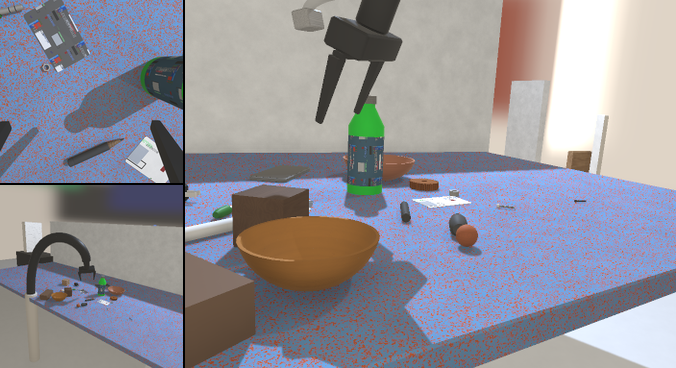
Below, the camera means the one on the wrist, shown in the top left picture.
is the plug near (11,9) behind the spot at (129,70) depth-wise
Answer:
No
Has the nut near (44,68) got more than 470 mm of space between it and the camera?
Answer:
No
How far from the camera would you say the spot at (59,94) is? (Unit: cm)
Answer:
Estimated at 24.2 cm.
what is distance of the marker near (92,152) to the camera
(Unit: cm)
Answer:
25.2 cm from the camera.
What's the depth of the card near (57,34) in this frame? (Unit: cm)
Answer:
22.7 cm, roughly.
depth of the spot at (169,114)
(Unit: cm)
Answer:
Depth: 26.6 cm.
